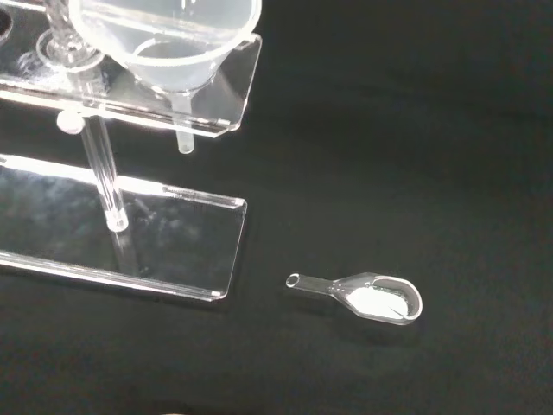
Question: What's the distance to the funnel at pixel x=163, y=38 from the camera position?
Answer: 277 mm.

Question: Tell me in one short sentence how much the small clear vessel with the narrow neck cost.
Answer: I can't tell what it cost from a photo.

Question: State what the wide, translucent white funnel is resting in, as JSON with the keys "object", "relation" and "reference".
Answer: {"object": "translucent white funnel", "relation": "in", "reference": "clear rack"}

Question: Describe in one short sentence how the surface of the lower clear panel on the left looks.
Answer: It shows cloudy, whitish patches over a dark background.

